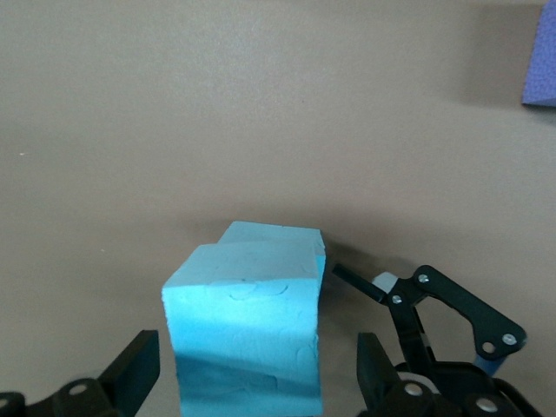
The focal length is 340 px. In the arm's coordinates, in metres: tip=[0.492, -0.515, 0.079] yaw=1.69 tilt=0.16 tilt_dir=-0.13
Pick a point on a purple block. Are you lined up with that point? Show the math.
Purple block: pixel (539, 93)
Going straight down, the gripper lands at: (259, 339)
Error right in the picture ~ 0.168 m
Error up in the picture ~ 0.118 m
Picture right, in the arm's axes = (cos(yaw), sin(yaw)) = (cos(1.69), sin(1.69)) = (-0.119, 0.993)
Picture up, in the arm's axes = (-sin(yaw), cos(yaw)) = (-0.993, -0.119)
Move = error right * picture right + error up * picture up = 0.168 * (-0.119, 0.993) + 0.118 * (-0.993, -0.119) = (-0.137, 0.153) m
Target = tip + move = (0.492, -0.515) + (-0.137, 0.153) = (0.355, -0.362) m
Length of the move = sqrt((-0.137)**2 + 0.153**2) = 0.205 m
Lined up (within 0.02 m)? 0.205 >= 0.02, so no
